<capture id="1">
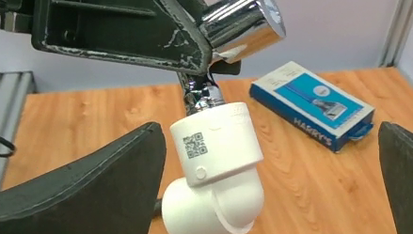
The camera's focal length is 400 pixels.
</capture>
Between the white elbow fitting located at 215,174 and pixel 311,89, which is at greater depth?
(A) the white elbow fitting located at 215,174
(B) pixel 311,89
(B)
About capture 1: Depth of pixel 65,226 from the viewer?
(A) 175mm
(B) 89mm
(B)
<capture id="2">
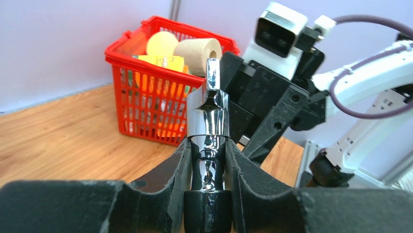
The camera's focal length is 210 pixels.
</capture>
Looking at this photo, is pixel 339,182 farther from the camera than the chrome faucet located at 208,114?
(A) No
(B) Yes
(B)
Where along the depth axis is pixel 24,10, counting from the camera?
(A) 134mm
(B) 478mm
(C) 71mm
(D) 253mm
(B)
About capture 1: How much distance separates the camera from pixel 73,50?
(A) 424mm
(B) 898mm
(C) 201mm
(C)
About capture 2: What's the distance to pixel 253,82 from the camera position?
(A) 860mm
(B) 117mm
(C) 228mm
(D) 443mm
(C)
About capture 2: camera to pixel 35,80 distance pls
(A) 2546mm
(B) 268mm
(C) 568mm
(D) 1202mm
(C)
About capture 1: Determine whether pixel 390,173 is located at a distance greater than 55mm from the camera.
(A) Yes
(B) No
(A)
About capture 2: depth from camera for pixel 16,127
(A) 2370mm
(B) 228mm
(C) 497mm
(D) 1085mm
(C)
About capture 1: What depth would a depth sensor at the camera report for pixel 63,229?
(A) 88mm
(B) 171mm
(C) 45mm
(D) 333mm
(A)
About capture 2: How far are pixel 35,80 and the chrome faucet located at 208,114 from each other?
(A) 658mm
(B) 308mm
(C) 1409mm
(A)
